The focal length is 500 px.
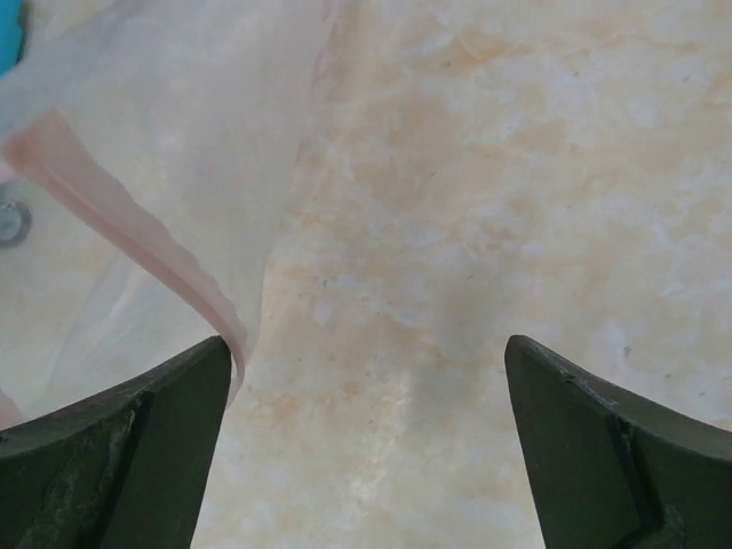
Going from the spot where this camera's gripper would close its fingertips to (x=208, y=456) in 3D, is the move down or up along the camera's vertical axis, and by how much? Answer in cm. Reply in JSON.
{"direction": "down", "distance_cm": 2.5}

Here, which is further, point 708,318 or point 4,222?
point 4,222

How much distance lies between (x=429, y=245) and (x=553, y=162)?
95 millimetres

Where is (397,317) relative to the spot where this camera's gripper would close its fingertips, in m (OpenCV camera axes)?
(0.020, 0.006, 0.174)

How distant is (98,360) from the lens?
0.374 metres

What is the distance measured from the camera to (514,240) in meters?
0.312

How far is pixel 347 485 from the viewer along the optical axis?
313 millimetres

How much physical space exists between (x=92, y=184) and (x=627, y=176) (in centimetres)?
39.5

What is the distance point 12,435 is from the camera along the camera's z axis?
0.079 metres

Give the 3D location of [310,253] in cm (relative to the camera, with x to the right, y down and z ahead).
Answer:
(-3.8, -1.5, 34.6)

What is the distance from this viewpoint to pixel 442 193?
1.080ft

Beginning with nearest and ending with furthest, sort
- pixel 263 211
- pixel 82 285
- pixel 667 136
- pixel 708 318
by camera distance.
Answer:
pixel 708 318 → pixel 667 136 → pixel 263 211 → pixel 82 285

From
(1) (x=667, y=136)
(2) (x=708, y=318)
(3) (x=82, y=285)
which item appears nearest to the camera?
(2) (x=708, y=318)

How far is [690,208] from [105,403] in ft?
1.048

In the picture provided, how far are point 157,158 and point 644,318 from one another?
36.6 centimetres

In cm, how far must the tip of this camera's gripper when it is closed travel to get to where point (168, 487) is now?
6.6

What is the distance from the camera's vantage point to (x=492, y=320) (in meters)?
0.307

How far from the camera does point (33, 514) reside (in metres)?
0.064

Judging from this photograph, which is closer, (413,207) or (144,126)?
(413,207)

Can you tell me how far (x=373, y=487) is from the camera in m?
0.308

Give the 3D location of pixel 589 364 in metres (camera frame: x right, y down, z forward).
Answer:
(0.133, 0.053, 0.289)

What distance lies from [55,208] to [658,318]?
1.474 feet

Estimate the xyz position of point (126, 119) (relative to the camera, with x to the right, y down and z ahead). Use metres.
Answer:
(-0.195, -0.126, 0.407)

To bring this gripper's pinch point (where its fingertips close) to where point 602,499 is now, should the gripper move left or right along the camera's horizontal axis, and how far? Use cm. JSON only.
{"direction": "right", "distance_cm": 4.1}

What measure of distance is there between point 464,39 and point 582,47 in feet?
0.258

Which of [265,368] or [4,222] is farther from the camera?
[4,222]

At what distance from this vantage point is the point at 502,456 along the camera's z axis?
29.3 cm
